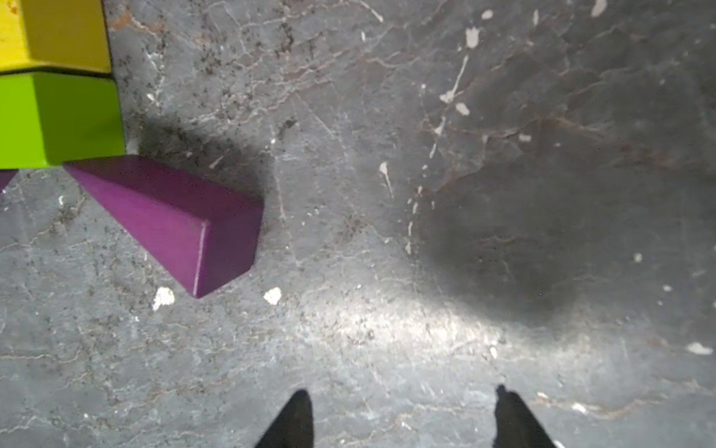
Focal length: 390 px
Operator: Depth to the surface at (57,35), please. Measure in centimetres. Use a full sentence.
Robot: From where the picture was taken, the surface at (57,35) is about 14.5 cm away.
Operator: Ranking the surface at (312,71) and the surface at (656,35) by distance from the camera, which comes out farther? Use a full sentence.
Robot: Of the pair the surface at (312,71) and the surface at (656,35), the one farther out is the surface at (312,71).
Operator: The surface at (187,209): less than 20 cm from camera? Yes or no?
Robot: yes
Operator: The surface at (464,390): less than 9.3 cm from camera? Yes or no?
Robot: no
Operator: Camera-to-surface at (444,357) range? Measure in centimetres. Use a full sentence.
Robot: From where the picture was taken, the surface at (444,357) is about 14.0 cm away.
Operator: From this vantage point, how far off is the surface at (173,202)? Measure in centimetres. Use a full sentence.
Robot: From the lens, the surface at (173,202) is about 13.3 cm away.
Operator: Please determine how far apart the surface at (187,209) and the surface at (464,390) are. Measure in centimetres. Use a full sentence.
Robot: The estimated distance from the surface at (464,390) to the surface at (187,209) is 10.8 cm.
